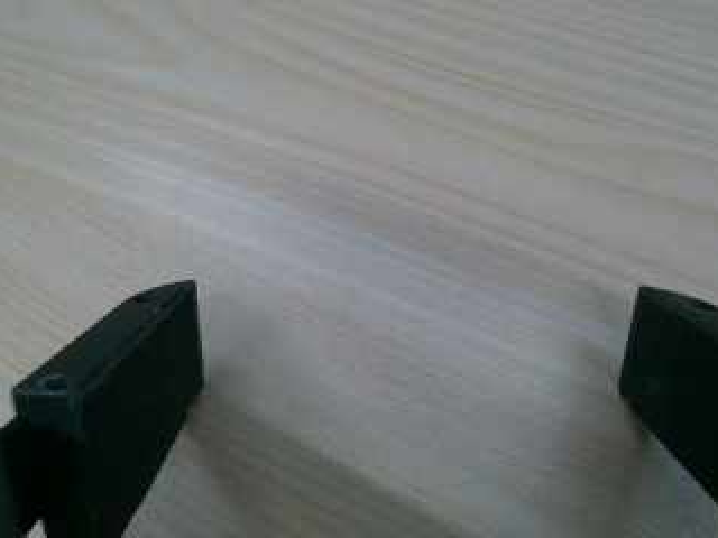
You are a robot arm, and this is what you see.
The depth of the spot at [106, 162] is 13cm.
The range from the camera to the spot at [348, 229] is 12cm.
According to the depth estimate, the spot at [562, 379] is 10cm from the camera.
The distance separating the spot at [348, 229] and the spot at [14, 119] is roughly 10cm.
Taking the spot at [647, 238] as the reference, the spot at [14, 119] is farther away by 2cm.
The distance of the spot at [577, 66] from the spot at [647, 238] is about 6cm.
